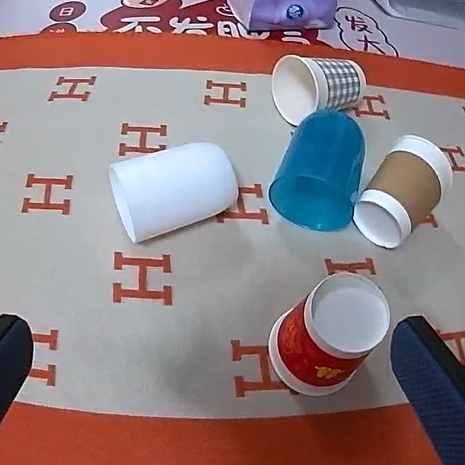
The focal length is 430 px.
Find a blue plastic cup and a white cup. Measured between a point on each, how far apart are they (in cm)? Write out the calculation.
Blue plastic cup: pixel (314, 190), depth ≈ 33.4 cm
White cup: pixel (167, 190), depth ≈ 32.1 cm
Gap across the image ≈ 11.5 cm
Depth gap = 33.4 - 32.1 = 1.3 cm
Straight-line distance = sqrt(gap across the image^2 + depth gap^2) = sqrt(11.5^2 + 1.3^2) = 11.6 cm
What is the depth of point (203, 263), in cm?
34.3
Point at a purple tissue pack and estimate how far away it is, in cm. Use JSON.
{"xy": [276, 1], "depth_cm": 53.2}
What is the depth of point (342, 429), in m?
0.27
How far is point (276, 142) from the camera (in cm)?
43.1
